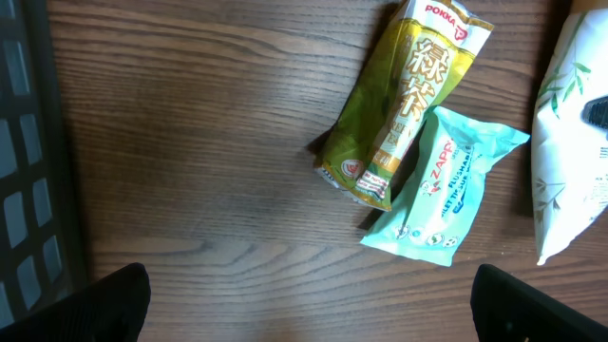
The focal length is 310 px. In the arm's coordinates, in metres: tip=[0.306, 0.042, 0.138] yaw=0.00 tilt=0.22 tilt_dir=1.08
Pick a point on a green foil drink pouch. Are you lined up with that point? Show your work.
Green foil drink pouch: at (433, 38)
Where the gripper would land: (284, 165)
Gap right in the picture: about 0.082 m
Gap up in the picture: about 0.086 m
Picture right, in the arm's axes = (cos(yaw), sin(yaw)) = (cos(0.00), sin(0.00)) = (1.000, 0.000)
Picture up, in the arm's axes = (-sin(yaw), cos(yaw)) = (0.000, 1.000)
Move = gap right * picture right + gap up * picture up = 0.082 * (1.000, 0.000) + 0.086 * (0.000, 1.000) = (0.082, 0.086) m
Target = tip + move = (0.306, 0.042) + (0.082, 0.086) = (0.388, 0.128) m
Length of the move = sqrt(0.082^2 + 0.086^2) = 0.119 m
Lined up (within 0.02 m)? 0.119 >= 0.02, so no
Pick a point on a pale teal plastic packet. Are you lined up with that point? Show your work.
Pale teal plastic packet: at (419, 232)
Where the gripper would land: (284, 165)
Gap right in the picture: about 0.100 m
Gap up in the picture: about -0.046 m
Picture right, in the arm's axes = (cos(yaw), sin(yaw)) = (cos(0.00), sin(0.00)) = (1.000, 0.000)
Picture up, in the arm's axes = (-sin(yaw), cos(yaw)) = (0.000, 1.000)
Move = gap right * picture right + gap up * picture up = 0.100 * (1.000, 0.000) + (-0.046) * (0.000, 1.000) = (0.100, -0.046) m
Target = tip + move = (0.306, 0.042) + (0.100, -0.046) = (0.406, -0.004) m
Length of the move = sqrt(0.100^2 + (-0.046)^2) = 0.110 m
Lined up (within 0.02 m)? 0.110 >= 0.02, so no
